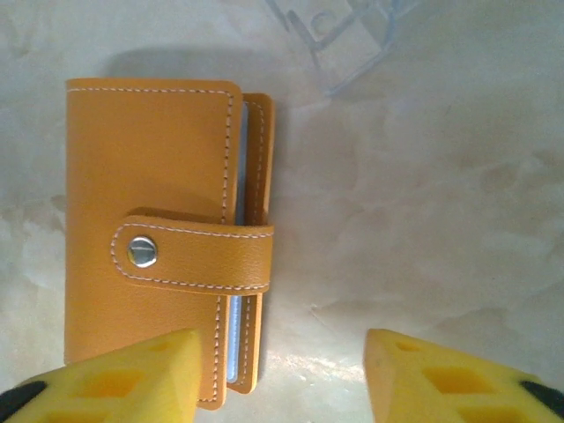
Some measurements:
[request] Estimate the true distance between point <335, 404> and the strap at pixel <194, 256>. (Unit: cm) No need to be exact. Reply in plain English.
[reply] The straight-line distance between point <335, 404> and the strap at pixel <194, 256> is 7cm.
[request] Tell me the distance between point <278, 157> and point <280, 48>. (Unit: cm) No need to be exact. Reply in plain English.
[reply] The distance separating point <278, 157> and point <280, 48> is roughly 3cm.
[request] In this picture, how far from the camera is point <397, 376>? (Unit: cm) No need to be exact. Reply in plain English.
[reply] Point <397, 376> is at a depth of 7cm.
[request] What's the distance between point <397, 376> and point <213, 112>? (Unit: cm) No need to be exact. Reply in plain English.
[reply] The distance separating point <397, 376> and point <213, 112> is roughly 8cm.
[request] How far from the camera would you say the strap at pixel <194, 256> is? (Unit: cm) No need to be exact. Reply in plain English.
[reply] Looking through the camera, the strap at pixel <194, 256> is about 10cm away.
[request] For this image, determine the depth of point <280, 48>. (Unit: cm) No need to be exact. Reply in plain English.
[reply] The distance from the camera to point <280, 48> is 11cm.
